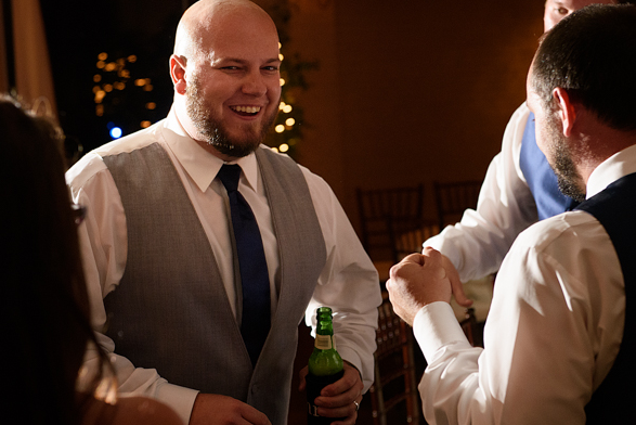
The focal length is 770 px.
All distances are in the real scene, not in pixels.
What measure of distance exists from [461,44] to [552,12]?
6.31 meters

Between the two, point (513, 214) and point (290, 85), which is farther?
point (290, 85)

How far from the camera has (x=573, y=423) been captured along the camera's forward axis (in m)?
1.21

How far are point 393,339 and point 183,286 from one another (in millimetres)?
1262

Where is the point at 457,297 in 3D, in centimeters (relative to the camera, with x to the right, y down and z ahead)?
(32, 19, 175)

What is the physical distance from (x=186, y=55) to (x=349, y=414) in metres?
0.93

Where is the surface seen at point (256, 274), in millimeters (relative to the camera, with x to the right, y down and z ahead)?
(-139, 140, 1728)

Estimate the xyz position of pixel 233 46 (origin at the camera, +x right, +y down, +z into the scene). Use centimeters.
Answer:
(-20, -39, 179)

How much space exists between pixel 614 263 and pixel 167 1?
678 cm

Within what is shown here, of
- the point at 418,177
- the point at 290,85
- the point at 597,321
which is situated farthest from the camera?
the point at 418,177

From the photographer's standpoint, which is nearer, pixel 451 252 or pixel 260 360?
pixel 260 360

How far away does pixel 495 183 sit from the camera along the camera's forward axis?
2362mm

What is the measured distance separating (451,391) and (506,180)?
3.61ft

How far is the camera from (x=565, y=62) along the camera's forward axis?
130 centimetres

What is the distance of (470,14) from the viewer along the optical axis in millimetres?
8208

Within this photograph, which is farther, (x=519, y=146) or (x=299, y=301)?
(x=519, y=146)

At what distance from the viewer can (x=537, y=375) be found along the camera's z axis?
1.20m

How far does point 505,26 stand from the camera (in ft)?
27.3

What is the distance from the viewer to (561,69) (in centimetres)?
131

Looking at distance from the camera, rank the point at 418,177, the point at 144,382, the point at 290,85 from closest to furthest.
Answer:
the point at 144,382
the point at 290,85
the point at 418,177

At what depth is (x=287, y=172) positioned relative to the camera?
1.96 metres

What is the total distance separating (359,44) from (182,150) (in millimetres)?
6249

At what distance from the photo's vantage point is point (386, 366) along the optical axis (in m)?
5.51
